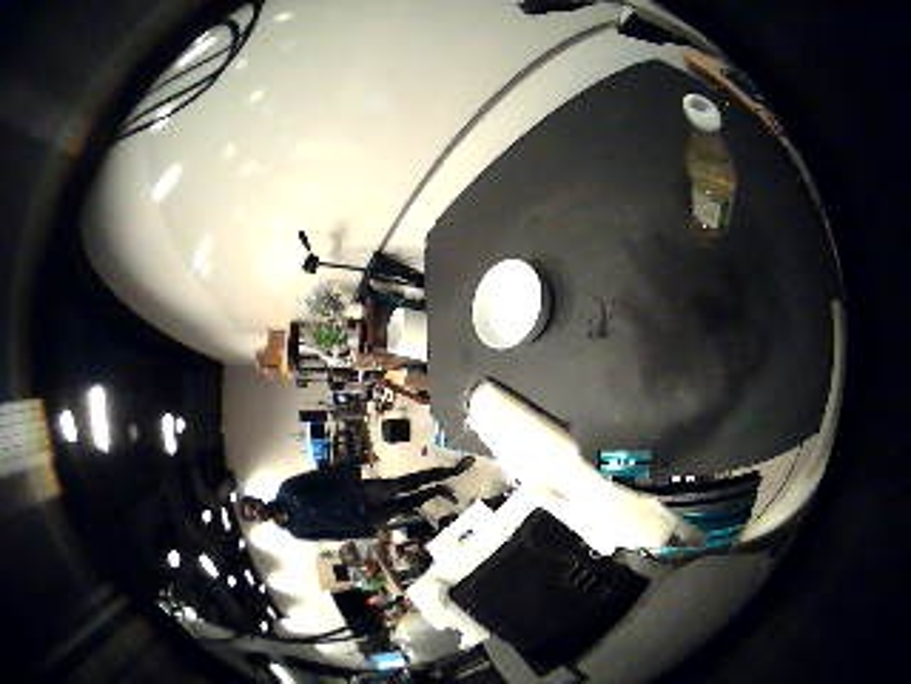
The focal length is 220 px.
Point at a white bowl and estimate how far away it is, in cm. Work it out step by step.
Location: (511, 306)
Opposite edges: (511, 260), (511, 346)
Apparent size = 346 - 260 = 86 px
Physical size ≈ 18.8 cm
Distance = focal length · physical size / apparent size = 220 · 18.8 / 86 = 48.1 cm
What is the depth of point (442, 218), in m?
0.87
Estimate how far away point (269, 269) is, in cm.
111.9
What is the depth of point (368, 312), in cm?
146.1
